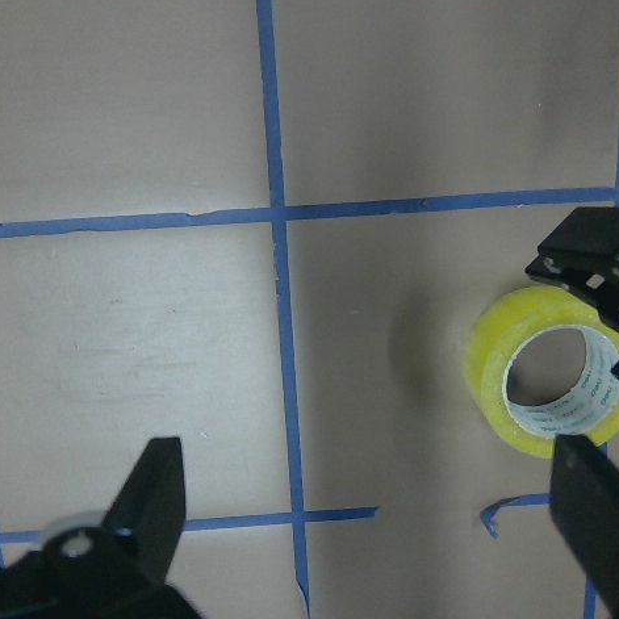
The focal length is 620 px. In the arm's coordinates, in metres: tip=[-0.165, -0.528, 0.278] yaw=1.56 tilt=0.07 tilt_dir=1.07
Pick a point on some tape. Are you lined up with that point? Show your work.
Tape: pixel (598, 405)
Where the gripper would land: (324, 263)
Offset right in the image ≈ 0.192 m
Offset up in the image ≈ -0.104 m
Image right, in the arm's axes = (cos(yaw), sin(yaw)) = (cos(1.56), sin(1.56)) = (0.011, 1.000)
Image up, in the arm's axes = (-sin(yaw), cos(yaw)) = (-1.000, 0.011)
Move = offset right × image right + offset up × image up = 0.192 × (0.011, 1.000) + (-0.104) × (-1.000, 0.011) = (0.106, 0.191) m
New position = tip + move = (-0.165, -0.528) + (0.106, 0.191) = (-0.059, -0.337) m
Length of the move = √(0.106² + 0.191²) = 0.218 m
Lined up (within 0.02 m)? 0.218 ≥ 0.02, so no
